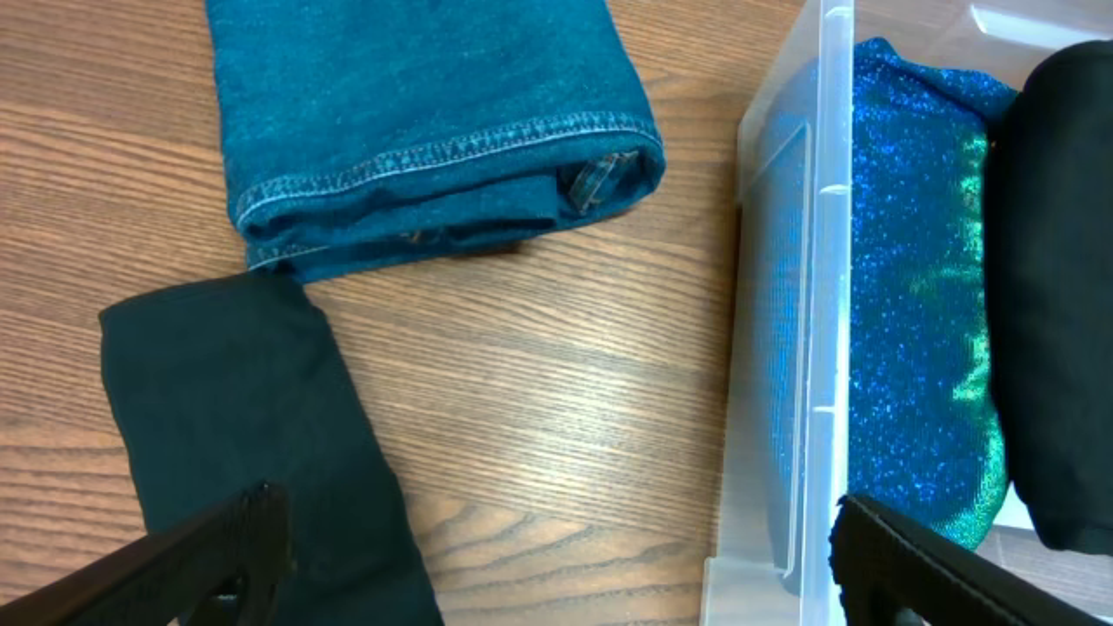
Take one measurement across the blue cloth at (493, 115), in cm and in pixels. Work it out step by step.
Real size ≈ 20.1 cm
Edges: (223, 144), (645, 100)
Size in pixels = √((645 - 223)² + (144 - 100)²) = 424 px
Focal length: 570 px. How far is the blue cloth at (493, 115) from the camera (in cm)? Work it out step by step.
Depth = focal length × real size / size in pixels = 570 × 20.1 / 424 = 27.0 cm
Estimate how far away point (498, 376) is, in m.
0.303
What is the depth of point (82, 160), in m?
0.307
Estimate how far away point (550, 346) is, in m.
0.311
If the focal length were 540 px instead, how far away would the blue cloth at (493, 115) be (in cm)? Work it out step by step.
Depth = focal length × real size / size in pixels = 540 × 20.1 / 424 = 25.6 cm
